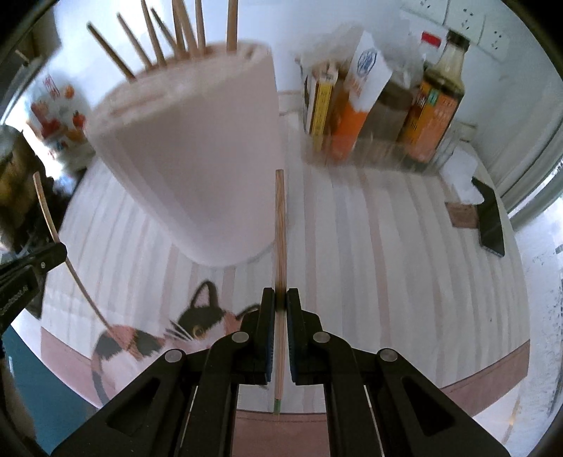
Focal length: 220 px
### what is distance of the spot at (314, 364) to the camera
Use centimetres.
6.4 centimetres

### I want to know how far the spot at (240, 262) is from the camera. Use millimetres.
245 millimetres

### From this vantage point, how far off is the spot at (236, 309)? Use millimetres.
230 millimetres

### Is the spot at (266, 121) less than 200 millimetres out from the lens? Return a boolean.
True

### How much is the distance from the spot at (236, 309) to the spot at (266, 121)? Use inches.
7.5 inches

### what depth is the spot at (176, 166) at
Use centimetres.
11.0 centimetres

